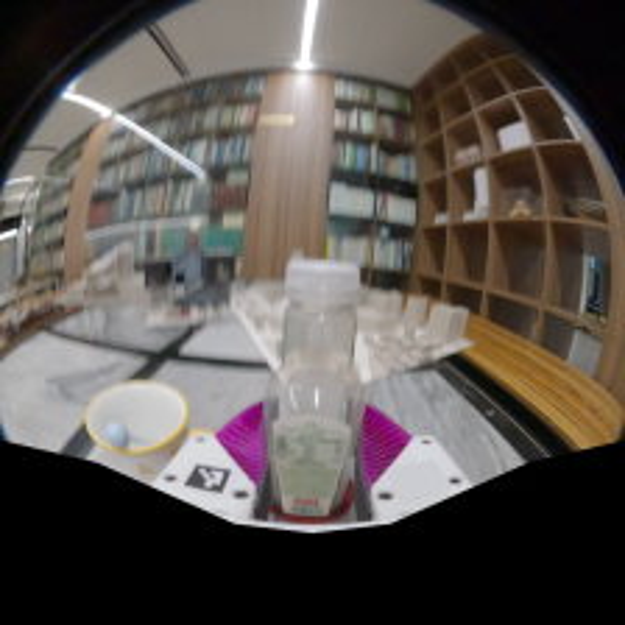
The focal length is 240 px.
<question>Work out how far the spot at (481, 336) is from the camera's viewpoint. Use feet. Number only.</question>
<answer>3.2</answer>
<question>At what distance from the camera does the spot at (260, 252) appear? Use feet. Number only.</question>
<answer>7.2</answer>
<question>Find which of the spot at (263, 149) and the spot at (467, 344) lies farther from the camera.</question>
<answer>spot at (263, 149)</answer>
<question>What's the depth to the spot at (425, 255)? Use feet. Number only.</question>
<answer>7.5</answer>
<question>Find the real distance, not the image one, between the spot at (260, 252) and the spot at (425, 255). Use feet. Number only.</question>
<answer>5.4</answer>
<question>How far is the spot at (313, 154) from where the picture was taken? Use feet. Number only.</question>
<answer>6.6</answer>
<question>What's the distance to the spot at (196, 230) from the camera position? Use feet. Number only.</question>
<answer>7.0</answer>
